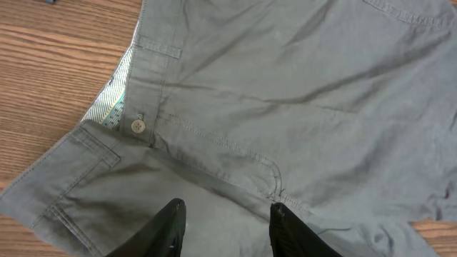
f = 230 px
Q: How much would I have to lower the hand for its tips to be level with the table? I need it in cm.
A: 18.6
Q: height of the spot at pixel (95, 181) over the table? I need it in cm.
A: 4.5
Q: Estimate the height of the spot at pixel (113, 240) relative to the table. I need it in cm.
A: 6.3
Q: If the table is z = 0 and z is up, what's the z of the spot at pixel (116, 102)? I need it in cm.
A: 0.0
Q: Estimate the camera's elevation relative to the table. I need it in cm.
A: 27.8
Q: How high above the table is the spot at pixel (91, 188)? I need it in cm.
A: 4.7
